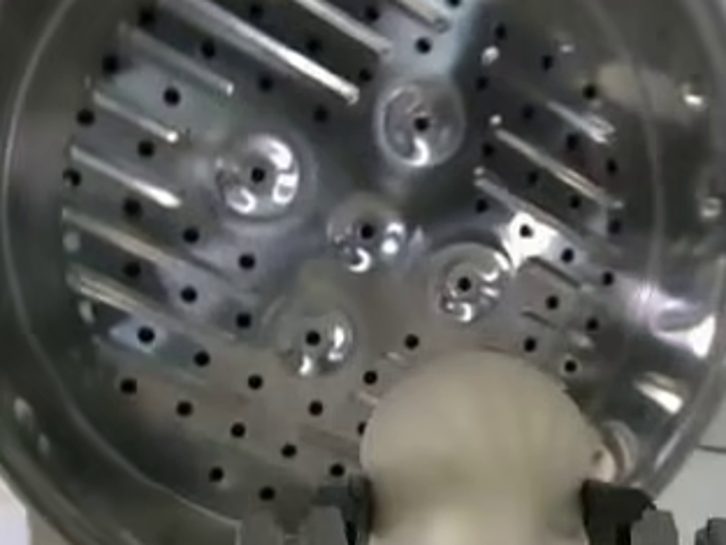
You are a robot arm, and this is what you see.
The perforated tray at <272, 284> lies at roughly 32.9 centimetres from the camera.
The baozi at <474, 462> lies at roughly 22.8 centimetres from the camera.
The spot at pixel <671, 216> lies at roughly 33.8 centimetres from the camera.
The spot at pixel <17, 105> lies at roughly 29.7 centimetres from the camera.
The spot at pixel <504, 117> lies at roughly 33.3 centimetres from the camera.
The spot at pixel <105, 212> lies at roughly 31.4 centimetres from the camera.
